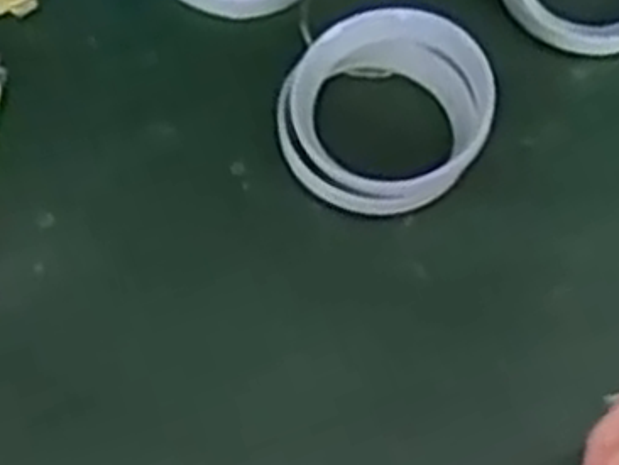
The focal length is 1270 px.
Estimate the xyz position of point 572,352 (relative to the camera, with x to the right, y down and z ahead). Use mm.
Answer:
(76, 34, 366)

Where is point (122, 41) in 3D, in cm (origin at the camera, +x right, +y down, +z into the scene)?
(-6.0, -6.1, 40.6)

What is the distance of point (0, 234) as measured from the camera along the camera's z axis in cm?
36.5

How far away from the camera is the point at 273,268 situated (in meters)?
0.370

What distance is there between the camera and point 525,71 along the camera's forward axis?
16.15 inches

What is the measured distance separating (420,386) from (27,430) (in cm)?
10.8

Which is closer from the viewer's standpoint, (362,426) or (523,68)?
(362,426)

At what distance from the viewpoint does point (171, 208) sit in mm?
378

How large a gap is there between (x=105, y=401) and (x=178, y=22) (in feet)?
0.433

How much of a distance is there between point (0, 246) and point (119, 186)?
0.039 metres

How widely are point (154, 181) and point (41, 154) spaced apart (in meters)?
0.035

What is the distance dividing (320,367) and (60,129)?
0.109 m

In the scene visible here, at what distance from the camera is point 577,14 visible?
1.378 ft

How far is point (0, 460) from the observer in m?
0.336

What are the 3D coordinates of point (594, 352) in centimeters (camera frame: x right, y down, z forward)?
(8.2, 3.5, 36.7)

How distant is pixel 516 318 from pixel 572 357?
19 mm

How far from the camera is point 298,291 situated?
0.367 meters

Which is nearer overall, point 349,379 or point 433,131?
point 349,379

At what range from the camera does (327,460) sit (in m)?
0.345

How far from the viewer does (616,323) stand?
14.63 inches
